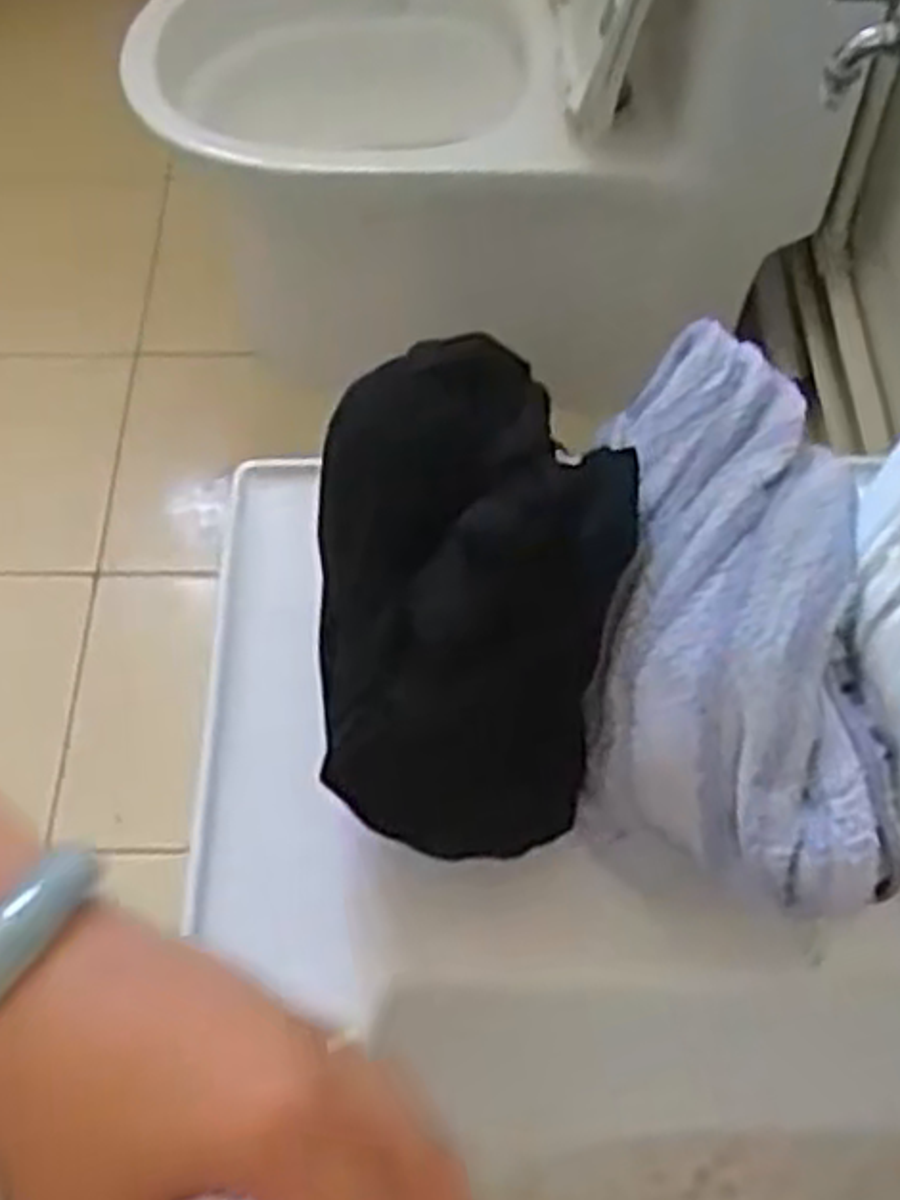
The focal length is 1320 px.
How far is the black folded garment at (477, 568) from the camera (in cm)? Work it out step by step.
Opposite edges: (471, 335), (471, 862)
Physical size ≈ 16.7 cm
Size in pixels = 862 - 335 = 527 px
Distance = focal length × physical size / size in pixels = 1320 × 16.7 / 527 = 41.8 cm
